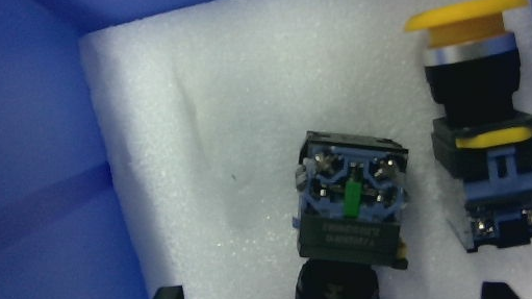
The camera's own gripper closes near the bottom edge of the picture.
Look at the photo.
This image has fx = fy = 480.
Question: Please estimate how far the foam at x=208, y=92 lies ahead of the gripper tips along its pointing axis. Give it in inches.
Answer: 1.4 inches

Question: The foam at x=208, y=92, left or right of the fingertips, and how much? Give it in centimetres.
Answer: Left 4.5 centimetres

